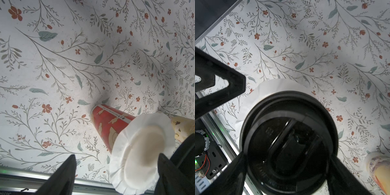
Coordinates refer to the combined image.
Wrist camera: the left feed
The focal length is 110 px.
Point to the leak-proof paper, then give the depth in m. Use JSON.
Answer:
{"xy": [142, 151], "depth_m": 0.136}

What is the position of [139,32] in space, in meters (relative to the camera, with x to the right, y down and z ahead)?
(0.122, -0.177, 0.303)

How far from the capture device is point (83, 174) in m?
0.318

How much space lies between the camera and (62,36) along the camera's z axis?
0.793 feet

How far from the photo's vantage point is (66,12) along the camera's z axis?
236 mm

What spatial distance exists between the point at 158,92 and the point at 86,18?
1.031 feet

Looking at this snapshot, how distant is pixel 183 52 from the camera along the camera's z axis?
0.390 m

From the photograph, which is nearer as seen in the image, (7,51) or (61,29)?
(7,51)

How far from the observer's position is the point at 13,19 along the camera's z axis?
21.4cm

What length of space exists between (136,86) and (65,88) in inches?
8.12

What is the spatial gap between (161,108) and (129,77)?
0.647ft

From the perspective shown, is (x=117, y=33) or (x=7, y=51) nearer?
(x=7, y=51)

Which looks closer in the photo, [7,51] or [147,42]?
[7,51]

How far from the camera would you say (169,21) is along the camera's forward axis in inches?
13.24

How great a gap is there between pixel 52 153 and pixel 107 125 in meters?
0.163

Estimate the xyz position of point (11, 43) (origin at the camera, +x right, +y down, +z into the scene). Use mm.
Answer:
(-146, -89, 218)

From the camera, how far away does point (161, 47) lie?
34.4 cm

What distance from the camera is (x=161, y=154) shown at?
0.269 ft
